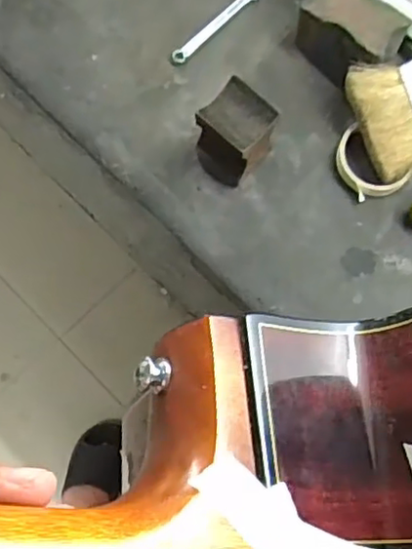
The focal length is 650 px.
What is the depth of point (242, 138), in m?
0.647
